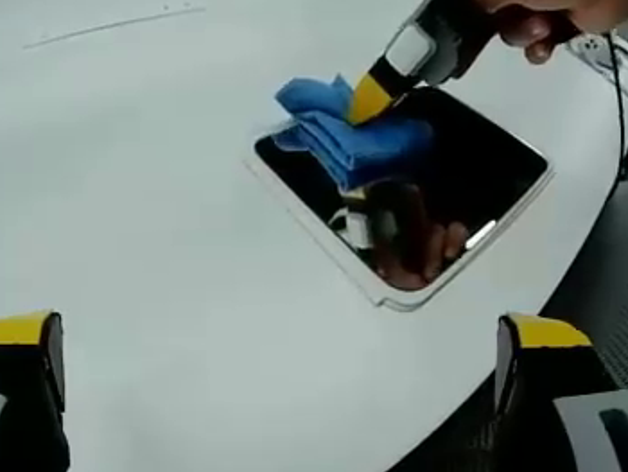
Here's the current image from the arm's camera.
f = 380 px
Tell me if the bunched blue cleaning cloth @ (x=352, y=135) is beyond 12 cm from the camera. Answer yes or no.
Yes

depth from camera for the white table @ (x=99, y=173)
25.5 cm

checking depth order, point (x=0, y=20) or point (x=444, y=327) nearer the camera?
Point (x=444, y=327)

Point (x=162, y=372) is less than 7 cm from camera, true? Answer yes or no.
No

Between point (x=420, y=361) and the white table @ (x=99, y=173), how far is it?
25.6 cm

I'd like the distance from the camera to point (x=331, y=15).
54.5 cm

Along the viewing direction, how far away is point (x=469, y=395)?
18.0 cm

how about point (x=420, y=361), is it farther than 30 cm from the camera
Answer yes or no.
No

